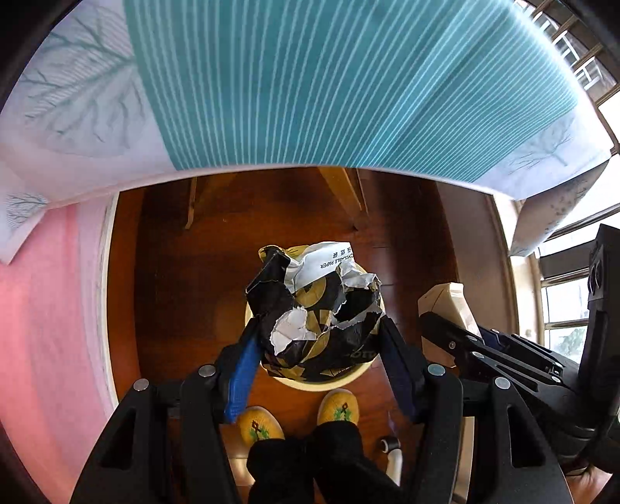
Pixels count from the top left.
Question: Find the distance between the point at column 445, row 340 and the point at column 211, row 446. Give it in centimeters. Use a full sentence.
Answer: As the crow flies, the point at column 445, row 340 to the point at column 211, row 446 is 13.2 cm.

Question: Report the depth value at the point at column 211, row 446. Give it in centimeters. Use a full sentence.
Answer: Seen from the camera, the point at column 211, row 446 lies at a depth of 4.4 cm.

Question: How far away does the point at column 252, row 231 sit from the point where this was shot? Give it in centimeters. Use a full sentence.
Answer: The point at column 252, row 231 is at a depth of 62.1 cm.

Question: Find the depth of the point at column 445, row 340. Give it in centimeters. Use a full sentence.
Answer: The z-distance from the camera to the point at column 445, row 340 is 12.4 cm.

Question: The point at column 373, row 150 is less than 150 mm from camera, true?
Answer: yep

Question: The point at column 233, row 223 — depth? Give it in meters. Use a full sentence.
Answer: From the lens, the point at column 233, row 223 is about 0.610 m away.

